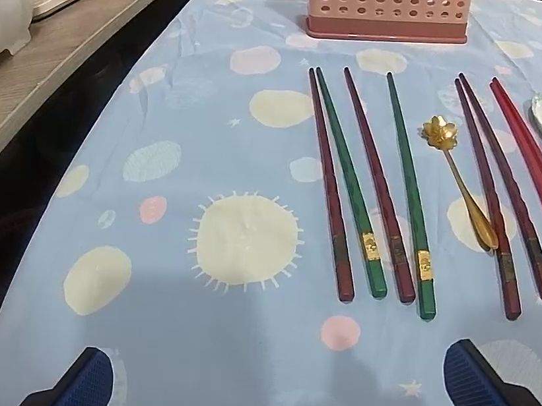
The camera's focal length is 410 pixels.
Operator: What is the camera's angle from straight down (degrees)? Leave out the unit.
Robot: 43
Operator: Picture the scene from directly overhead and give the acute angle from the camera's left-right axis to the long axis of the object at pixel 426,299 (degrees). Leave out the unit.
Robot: 84
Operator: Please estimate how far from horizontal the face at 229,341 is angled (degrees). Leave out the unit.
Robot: 0
